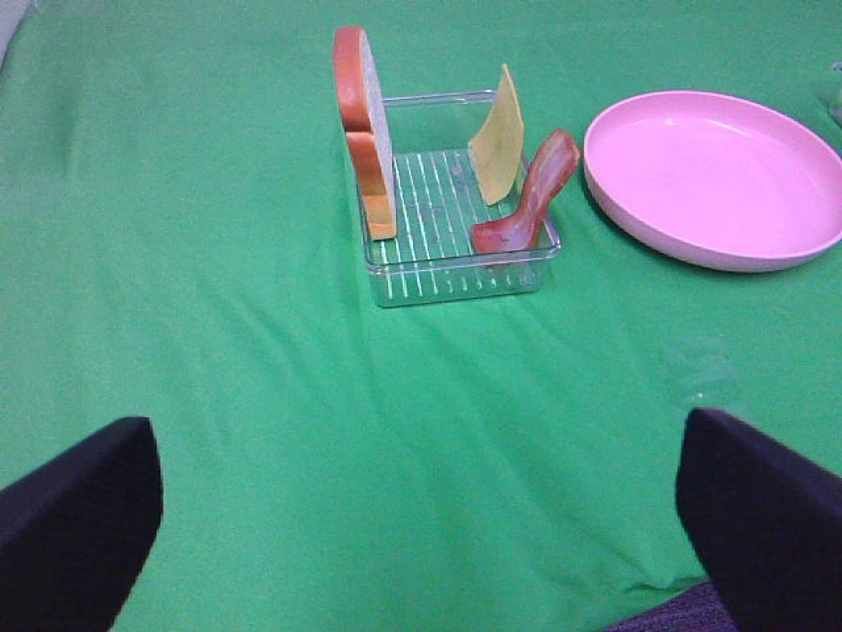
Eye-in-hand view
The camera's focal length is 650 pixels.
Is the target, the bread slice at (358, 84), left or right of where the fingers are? For the bread slice at (358, 84), it's left.
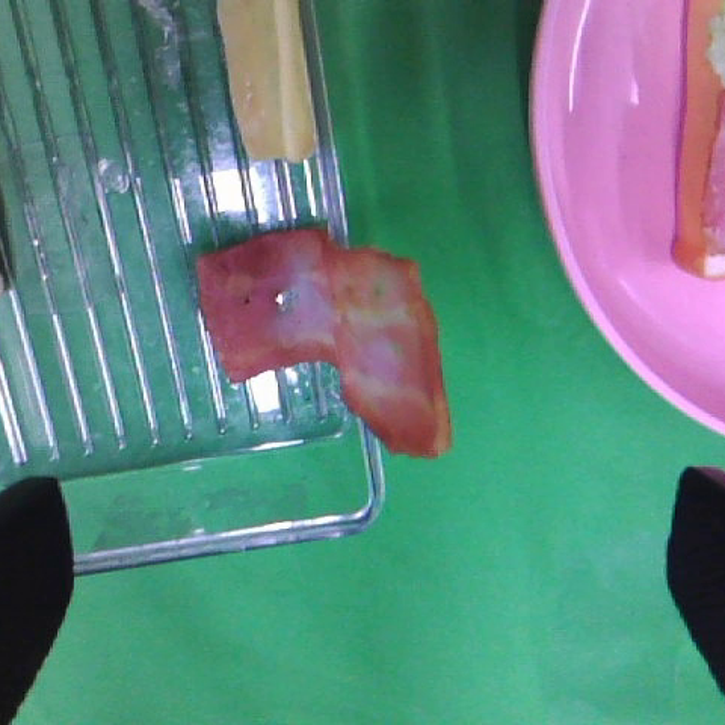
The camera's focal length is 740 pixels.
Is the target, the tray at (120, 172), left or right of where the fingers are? For the tray at (120, 172), it's left.
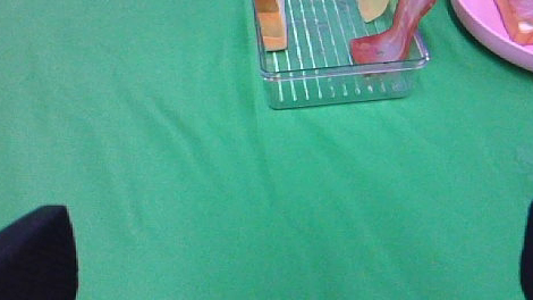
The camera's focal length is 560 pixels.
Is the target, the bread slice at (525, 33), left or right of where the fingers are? For the bread slice at (525, 33), it's right.
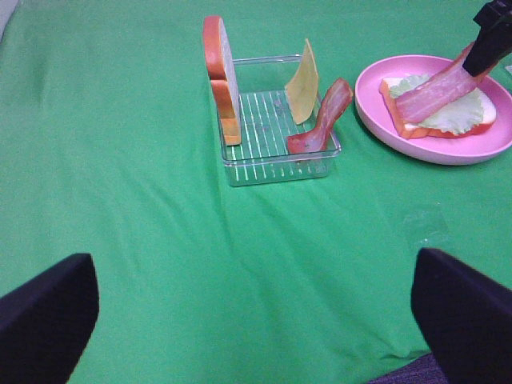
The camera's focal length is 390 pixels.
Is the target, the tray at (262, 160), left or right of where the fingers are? For the tray at (262, 160), it's right.
